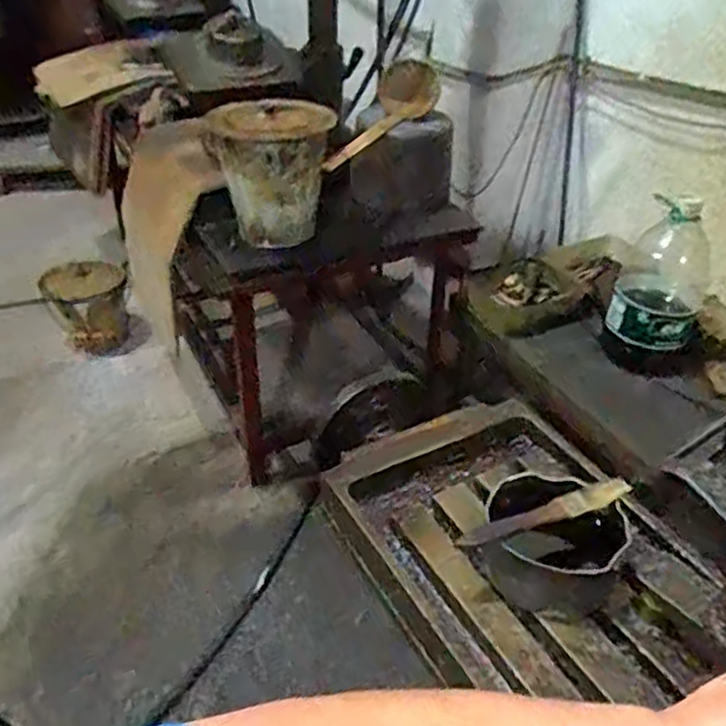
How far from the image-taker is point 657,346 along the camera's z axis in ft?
4.836

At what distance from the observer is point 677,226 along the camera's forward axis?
1384 mm

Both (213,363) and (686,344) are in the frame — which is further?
(213,363)

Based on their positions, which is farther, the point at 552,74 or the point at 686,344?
the point at 552,74

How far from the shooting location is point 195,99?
68.24 inches

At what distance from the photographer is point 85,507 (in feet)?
5.472

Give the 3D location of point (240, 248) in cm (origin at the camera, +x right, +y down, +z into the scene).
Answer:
(-25.5, -23.9, 144.7)

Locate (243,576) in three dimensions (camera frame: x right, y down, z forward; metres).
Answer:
(-0.278, 0.497, 1.620)

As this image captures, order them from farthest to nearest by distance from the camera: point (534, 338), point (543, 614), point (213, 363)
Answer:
1. point (213, 363)
2. point (534, 338)
3. point (543, 614)

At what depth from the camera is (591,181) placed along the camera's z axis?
2.106 m

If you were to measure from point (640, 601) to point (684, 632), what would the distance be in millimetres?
36

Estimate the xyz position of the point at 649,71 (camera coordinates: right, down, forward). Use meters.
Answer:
(0.759, -0.771, 1.843)

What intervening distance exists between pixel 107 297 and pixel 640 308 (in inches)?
59.46

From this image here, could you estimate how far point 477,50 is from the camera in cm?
207.1

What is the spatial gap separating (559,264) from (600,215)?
0.496 m

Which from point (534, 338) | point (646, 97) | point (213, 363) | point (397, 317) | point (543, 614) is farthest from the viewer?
point (397, 317)

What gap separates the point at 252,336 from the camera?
7.094 ft

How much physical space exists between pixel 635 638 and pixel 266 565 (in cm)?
120.1

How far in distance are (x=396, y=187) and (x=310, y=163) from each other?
0.273m

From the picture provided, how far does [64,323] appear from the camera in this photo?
7.150ft

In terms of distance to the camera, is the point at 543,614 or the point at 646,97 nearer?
the point at 543,614

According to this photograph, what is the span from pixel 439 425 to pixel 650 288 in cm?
96.1

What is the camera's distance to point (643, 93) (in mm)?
1888
